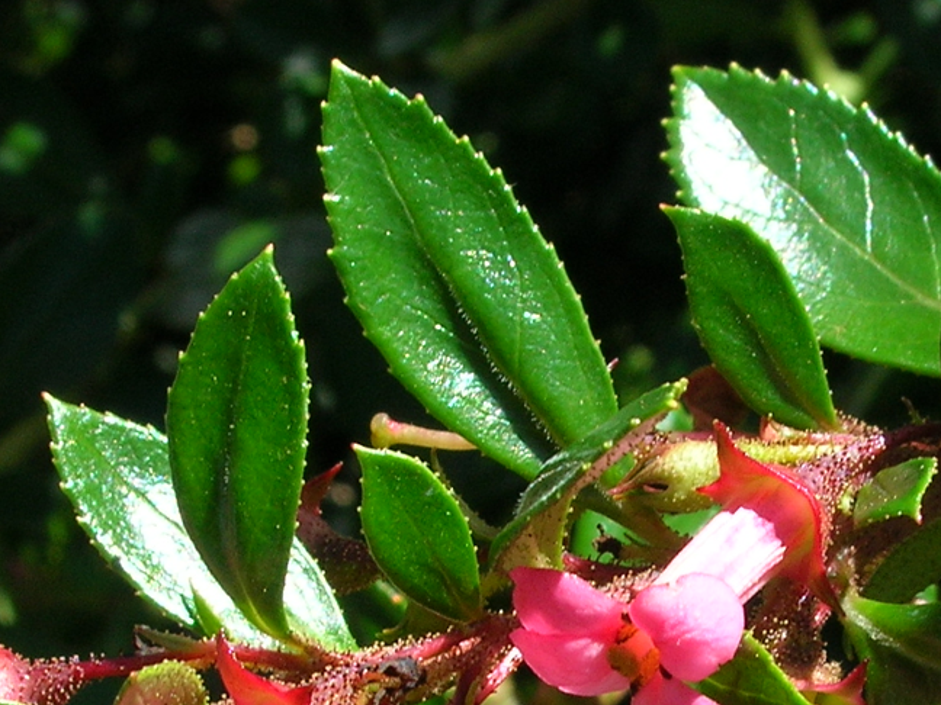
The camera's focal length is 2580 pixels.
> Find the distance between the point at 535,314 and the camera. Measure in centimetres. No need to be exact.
15 centimetres
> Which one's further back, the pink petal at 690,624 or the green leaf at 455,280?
The green leaf
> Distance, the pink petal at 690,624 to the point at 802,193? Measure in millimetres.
55 millimetres
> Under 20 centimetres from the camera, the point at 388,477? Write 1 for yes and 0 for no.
1
